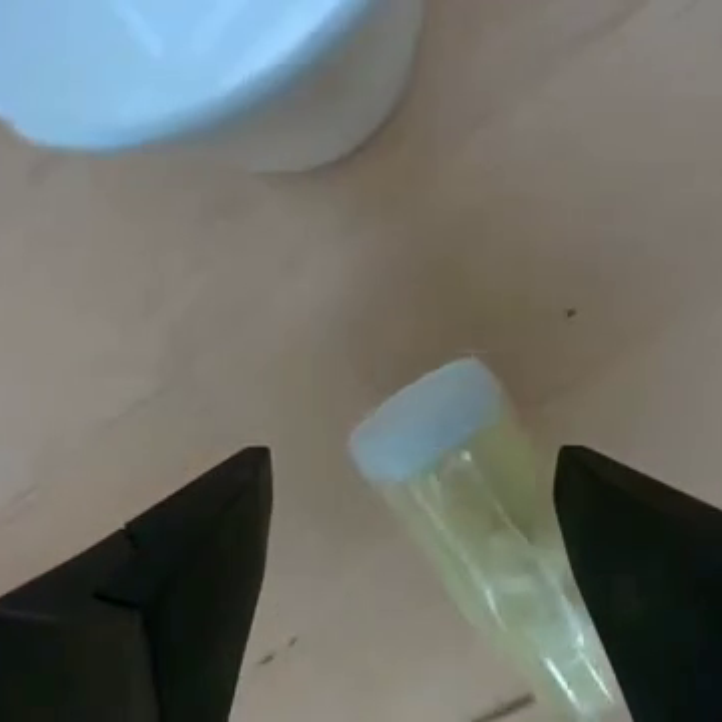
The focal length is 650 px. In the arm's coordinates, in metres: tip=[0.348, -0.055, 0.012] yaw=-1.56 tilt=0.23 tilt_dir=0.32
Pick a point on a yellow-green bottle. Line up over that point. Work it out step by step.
Yellow-green bottle: at (444, 454)
Where the gripper would land: (408, 465)
Offset right in the picture ≈ 0.007 m
Offset up in the picture ≈ 0.003 m
Picture right, in the arm's axes = (cos(yaw), sin(yaw)) = (cos(-1.56), sin(-1.56)) = (0.011, -1.000)
Picture up, in the arm's axes = (-sin(yaw), cos(yaw)) = (1.000, 0.011)
Move = offset right × picture right + offset up × picture up = 0.007 × (0.011, -1.000) + 0.003 × (1.000, 0.011) = (0.003, -0.007) m
New position = tip + move = (0.348, -0.055) + (0.003, -0.007) = (0.351, -0.062) m
Length of the move = √(0.003² + (-0.007)²) = 0.008 m
Lined up already (within 0.02 m)? 0.008 < 0.02, so yes
